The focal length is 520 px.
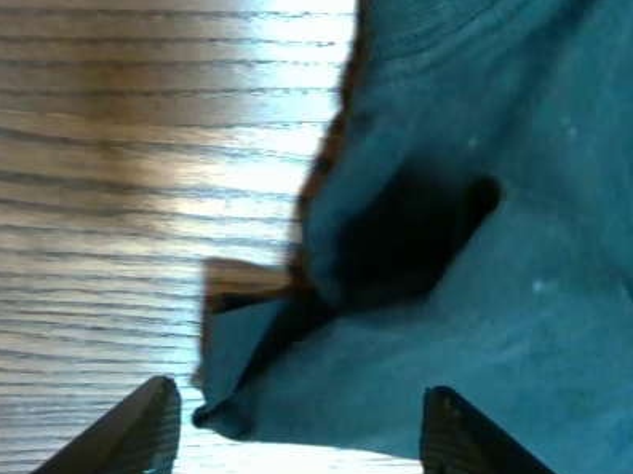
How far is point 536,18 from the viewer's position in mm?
119

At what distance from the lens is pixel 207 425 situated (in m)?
0.142

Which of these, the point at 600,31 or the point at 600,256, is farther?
the point at 600,256

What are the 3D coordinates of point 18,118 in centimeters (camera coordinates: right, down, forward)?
(-6.2, -2.5, 10.6)

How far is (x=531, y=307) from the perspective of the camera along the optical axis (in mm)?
147

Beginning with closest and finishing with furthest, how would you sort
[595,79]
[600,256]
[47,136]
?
[47,136] < [595,79] < [600,256]

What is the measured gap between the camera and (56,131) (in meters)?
0.108

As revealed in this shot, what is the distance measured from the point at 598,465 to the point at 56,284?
0.183 m

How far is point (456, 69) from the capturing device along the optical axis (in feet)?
0.393

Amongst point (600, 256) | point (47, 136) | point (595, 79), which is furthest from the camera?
point (600, 256)

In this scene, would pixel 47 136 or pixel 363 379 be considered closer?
pixel 47 136

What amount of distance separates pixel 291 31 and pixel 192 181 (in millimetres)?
40

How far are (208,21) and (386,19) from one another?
3.8 cm

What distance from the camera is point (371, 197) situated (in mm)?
128

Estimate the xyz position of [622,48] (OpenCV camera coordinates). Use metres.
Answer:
(0.075, -0.046, 0.127)

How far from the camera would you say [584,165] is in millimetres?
137

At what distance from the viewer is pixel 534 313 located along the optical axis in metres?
0.148

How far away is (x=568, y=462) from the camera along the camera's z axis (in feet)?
0.583

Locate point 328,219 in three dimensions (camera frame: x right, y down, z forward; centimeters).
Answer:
(0.3, -0.4, 12.7)

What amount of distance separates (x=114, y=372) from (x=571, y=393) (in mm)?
136

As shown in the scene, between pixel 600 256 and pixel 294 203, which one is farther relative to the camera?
pixel 600 256

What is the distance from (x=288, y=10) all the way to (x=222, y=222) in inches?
1.96
